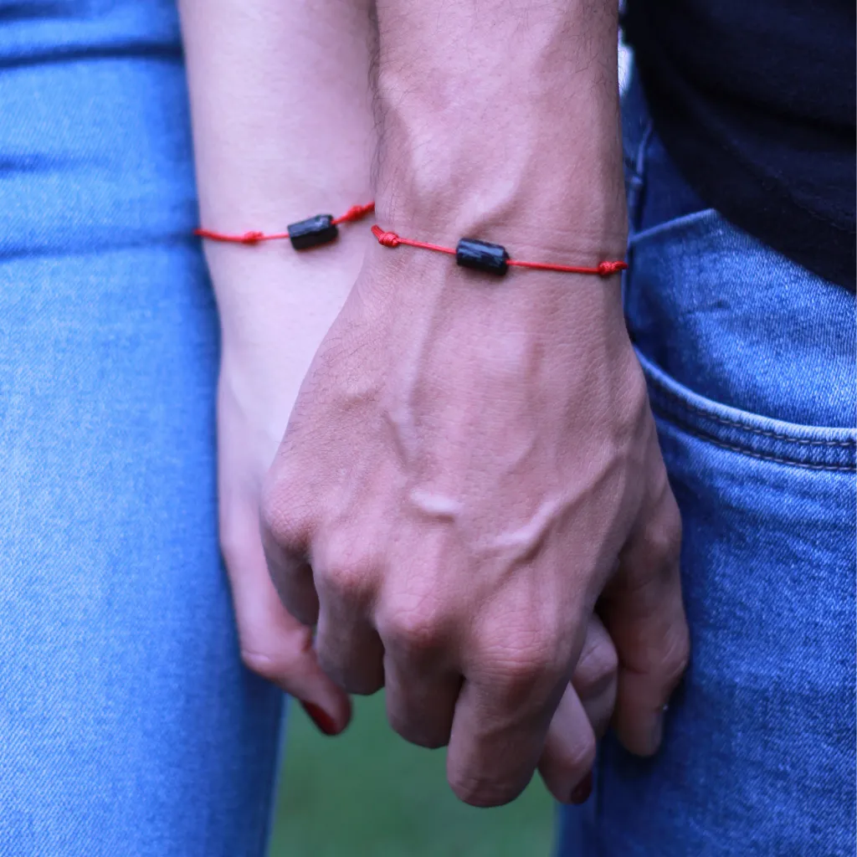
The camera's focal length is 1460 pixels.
**Measure the red cord seen at [518, 263] for me, longest side. Measure in centimetres. Return JSON.**
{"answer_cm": 6}

